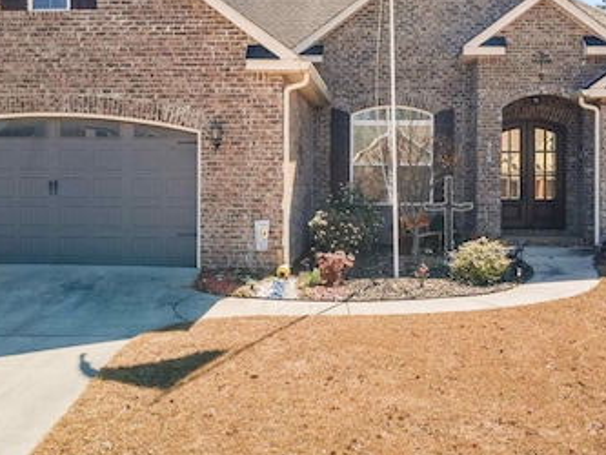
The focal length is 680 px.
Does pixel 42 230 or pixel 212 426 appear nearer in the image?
pixel 212 426

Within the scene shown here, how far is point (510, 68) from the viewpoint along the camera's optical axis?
1316cm

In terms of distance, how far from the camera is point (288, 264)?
10.7 m

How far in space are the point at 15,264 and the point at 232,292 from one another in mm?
3796

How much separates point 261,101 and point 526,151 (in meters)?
6.90

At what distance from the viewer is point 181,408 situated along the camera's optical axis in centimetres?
555

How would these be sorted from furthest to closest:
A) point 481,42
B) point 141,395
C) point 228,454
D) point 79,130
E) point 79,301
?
point 481,42 > point 79,130 > point 79,301 > point 141,395 > point 228,454

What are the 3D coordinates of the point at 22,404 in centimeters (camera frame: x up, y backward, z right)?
(-145, -572, -230)

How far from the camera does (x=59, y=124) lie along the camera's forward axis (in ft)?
34.8

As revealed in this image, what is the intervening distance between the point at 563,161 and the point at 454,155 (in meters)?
2.51

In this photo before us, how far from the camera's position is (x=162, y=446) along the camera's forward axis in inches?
193

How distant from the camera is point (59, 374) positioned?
6.40 metres

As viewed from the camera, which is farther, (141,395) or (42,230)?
(42,230)

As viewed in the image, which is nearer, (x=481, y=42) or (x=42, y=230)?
(x=42, y=230)

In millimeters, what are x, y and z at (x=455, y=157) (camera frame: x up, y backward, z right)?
(1434, -13862, 3102)

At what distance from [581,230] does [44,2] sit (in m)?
10.8

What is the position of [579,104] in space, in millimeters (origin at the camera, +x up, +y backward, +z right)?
(2368, -13065, 5311)

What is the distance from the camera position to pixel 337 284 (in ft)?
33.4

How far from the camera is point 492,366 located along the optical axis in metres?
6.55

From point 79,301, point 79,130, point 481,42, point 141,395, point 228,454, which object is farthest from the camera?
point 481,42

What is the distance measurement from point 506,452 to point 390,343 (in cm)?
251

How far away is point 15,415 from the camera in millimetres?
5518

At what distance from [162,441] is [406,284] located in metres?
5.80
